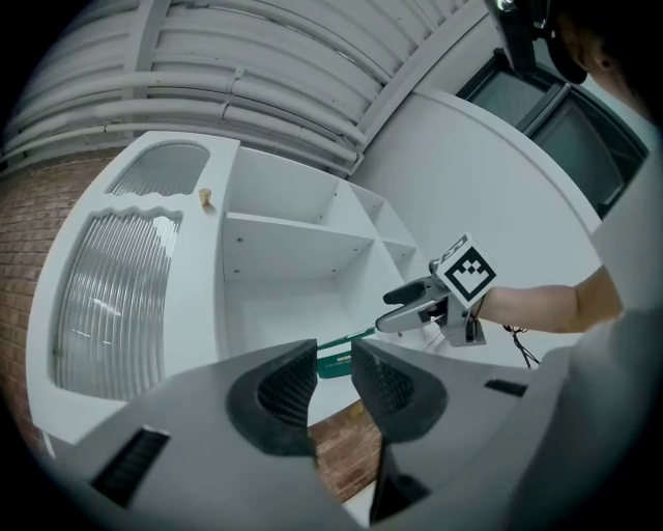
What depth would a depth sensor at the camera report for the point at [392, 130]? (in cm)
108.0 centimetres
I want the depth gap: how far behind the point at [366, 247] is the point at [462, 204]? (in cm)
23.3 centimetres
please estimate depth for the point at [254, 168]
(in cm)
44.5 centimetres
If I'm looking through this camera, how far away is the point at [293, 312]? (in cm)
46.6 centimetres
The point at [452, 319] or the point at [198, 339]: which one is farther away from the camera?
the point at [452, 319]
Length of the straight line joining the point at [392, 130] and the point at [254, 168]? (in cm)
133.8 centimetres
